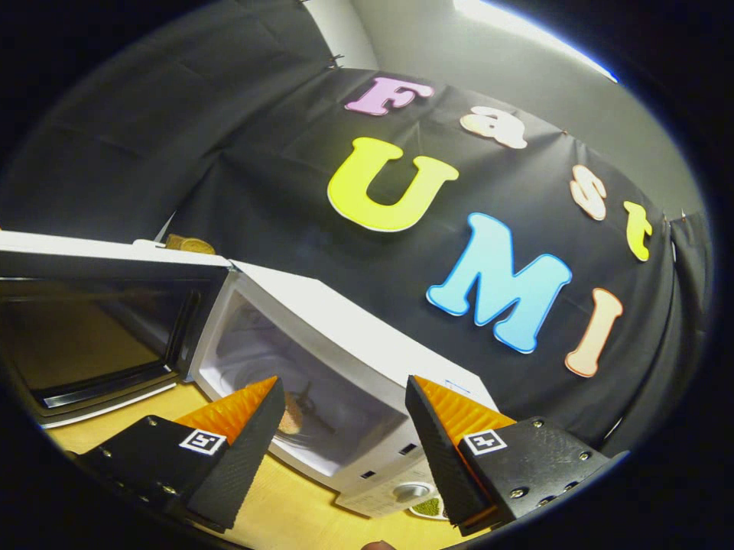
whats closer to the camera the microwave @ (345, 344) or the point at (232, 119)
The microwave @ (345, 344).
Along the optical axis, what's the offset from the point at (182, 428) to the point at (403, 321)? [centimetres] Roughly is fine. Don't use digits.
Fifty-three centimetres.
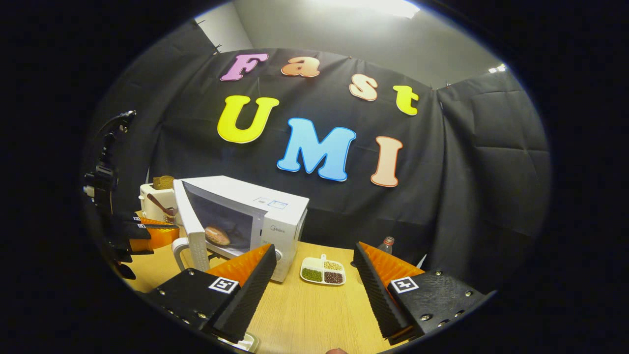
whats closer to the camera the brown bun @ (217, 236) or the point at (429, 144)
The brown bun @ (217, 236).
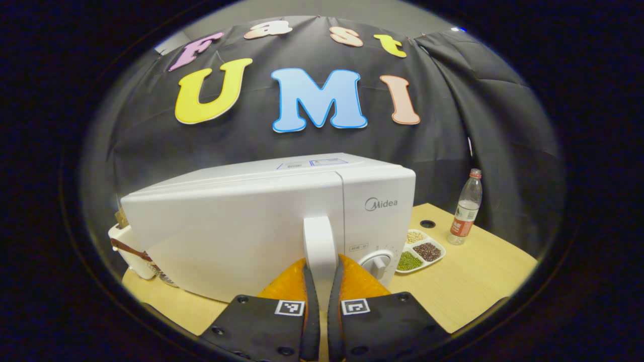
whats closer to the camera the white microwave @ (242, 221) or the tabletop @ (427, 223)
The white microwave.
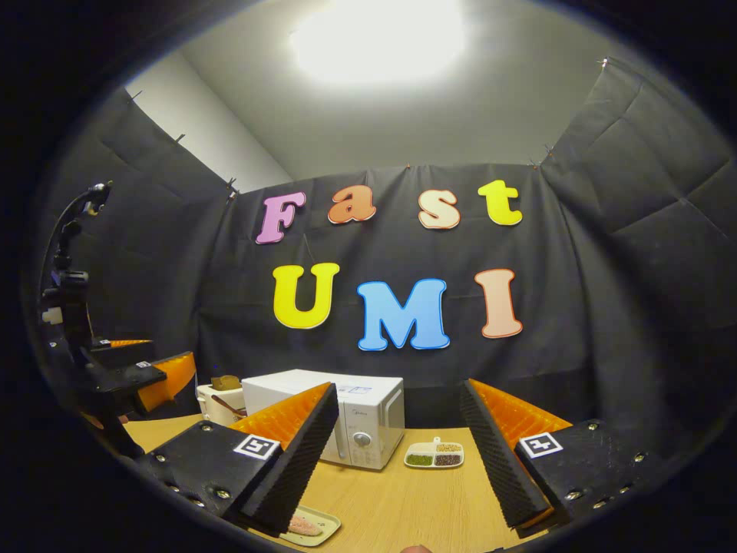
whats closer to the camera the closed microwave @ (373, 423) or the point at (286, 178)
The closed microwave @ (373, 423).
